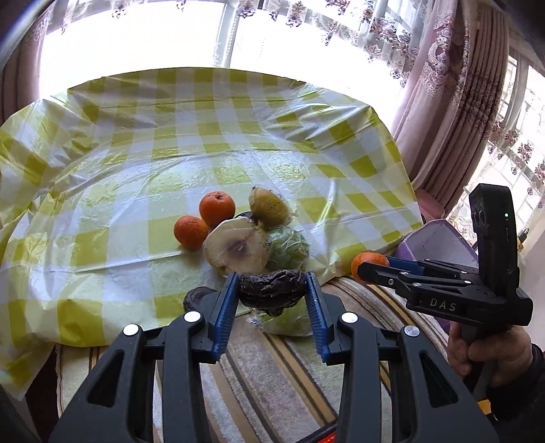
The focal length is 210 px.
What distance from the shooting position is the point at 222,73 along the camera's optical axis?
512 mm

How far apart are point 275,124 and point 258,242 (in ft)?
1.492

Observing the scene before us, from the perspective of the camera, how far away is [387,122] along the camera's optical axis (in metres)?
1.014

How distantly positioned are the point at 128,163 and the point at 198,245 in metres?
0.259

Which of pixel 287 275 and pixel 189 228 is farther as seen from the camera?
pixel 189 228

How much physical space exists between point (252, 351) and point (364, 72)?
3.743ft

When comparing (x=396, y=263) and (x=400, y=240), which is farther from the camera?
(x=400, y=240)

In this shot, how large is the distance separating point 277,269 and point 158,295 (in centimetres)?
12.9

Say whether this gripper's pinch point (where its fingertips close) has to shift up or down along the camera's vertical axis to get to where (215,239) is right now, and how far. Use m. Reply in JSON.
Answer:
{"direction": "up", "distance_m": 0.022}

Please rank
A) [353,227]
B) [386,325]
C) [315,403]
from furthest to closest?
[353,227]
[386,325]
[315,403]

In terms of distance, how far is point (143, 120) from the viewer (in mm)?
417

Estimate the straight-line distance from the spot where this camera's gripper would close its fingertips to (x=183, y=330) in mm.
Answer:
74

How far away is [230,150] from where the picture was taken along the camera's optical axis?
16.45 inches

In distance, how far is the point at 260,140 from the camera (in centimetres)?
48.9

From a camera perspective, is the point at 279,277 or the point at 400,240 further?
the point at 400,240

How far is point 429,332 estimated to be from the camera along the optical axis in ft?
0.602

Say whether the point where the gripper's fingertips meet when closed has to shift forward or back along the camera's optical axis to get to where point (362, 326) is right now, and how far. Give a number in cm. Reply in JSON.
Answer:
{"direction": "back", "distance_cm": 6.4}

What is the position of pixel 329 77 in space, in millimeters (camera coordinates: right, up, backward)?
(239, 638, -711)

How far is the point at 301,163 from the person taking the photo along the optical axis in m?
0.441

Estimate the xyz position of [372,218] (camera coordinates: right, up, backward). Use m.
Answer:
(0.181, 0.015, -0.354)

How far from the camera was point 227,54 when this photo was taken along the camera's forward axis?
0.540m

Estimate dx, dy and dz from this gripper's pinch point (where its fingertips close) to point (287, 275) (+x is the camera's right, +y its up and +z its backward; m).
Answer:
(0.008, 0.008, 0.019)

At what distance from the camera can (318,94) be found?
57.7 centimetres

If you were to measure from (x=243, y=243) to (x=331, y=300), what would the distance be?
0.130m

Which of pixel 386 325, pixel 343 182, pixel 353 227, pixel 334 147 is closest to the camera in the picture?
pixel 386 325

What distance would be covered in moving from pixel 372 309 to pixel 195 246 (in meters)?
0.207
